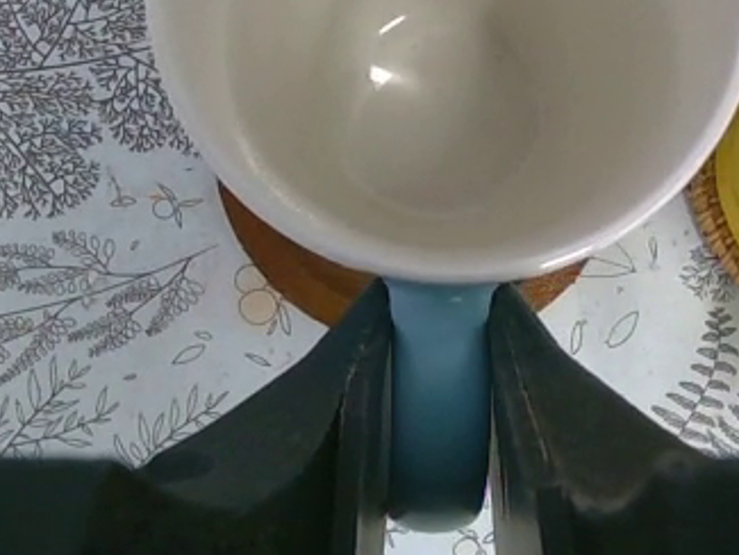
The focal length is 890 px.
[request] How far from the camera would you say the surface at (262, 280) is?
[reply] The surface at (262, 280) sits about 24.3 cm away.
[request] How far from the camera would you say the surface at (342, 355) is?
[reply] The surface at (342, 355) sits about 10.9 cm away.
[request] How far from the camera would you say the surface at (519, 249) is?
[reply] The surface at (519, 249) sits about 10.3 cm away.
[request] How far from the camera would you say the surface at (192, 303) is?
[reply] The surface at (192, 303) sits about 24.3 cm away.
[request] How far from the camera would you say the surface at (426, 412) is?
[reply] The surface at (426, 412) sits about 12.0 cm away.
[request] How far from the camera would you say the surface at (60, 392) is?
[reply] The surface at (60, 392) sits about 24.3 cm away.
